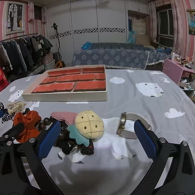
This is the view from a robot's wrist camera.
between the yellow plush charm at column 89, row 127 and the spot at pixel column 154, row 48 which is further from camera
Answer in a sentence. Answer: The farther one is the spot at pixel column 154, row 48.
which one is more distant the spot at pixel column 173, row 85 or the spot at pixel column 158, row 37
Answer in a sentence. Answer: The spot at pixel column 158, row 37 is further away.
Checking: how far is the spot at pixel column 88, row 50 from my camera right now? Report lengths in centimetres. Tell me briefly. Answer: 133.7cm or so.
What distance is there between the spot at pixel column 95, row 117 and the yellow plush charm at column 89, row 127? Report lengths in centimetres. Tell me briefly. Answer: Roughly 2.6cm in a straight line.
